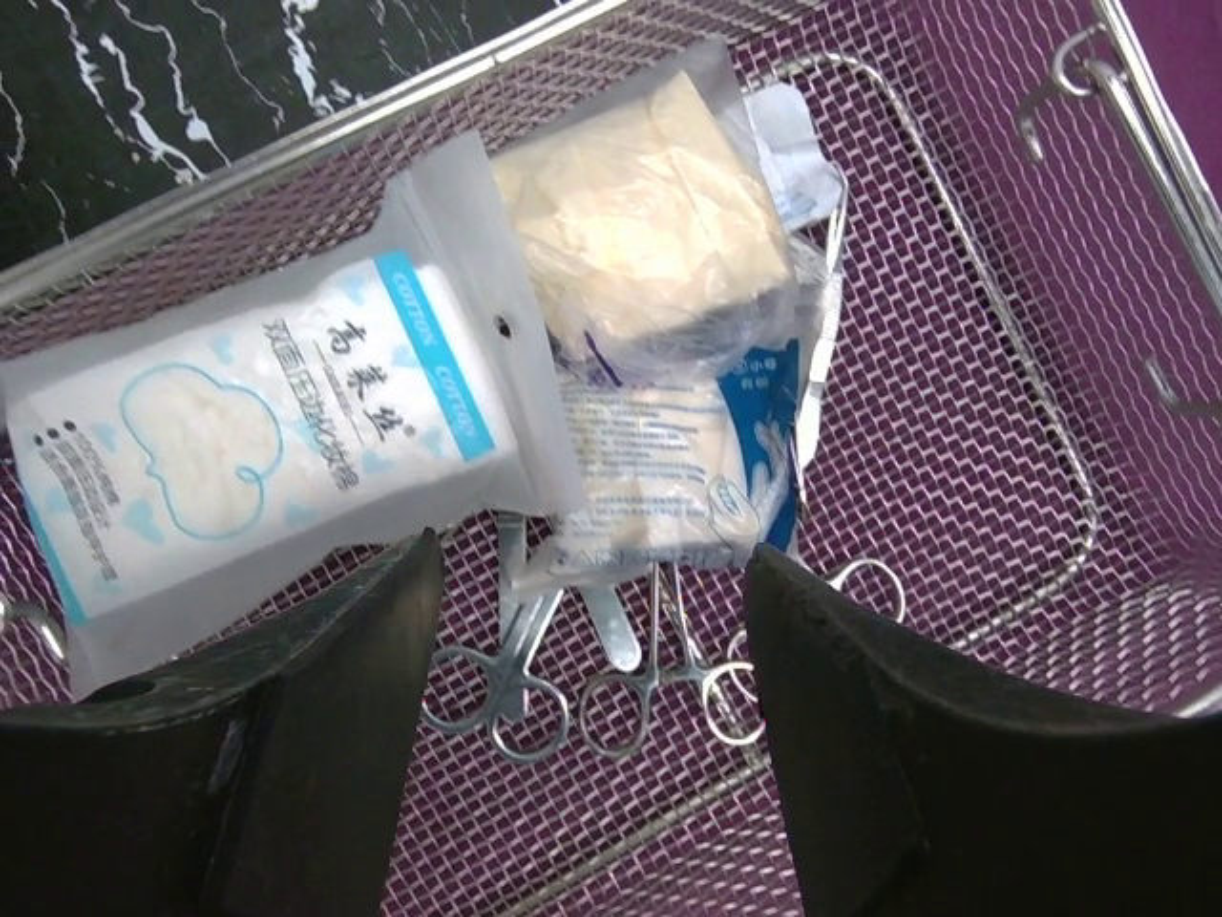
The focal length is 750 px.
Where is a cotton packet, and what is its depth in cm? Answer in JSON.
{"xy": [642, 211], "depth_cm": 21.8}
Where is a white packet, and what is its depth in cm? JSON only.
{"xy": [358, 396], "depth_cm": 20.2}
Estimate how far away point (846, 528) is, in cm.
26.0
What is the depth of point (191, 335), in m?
0.195
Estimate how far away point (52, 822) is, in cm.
4.9
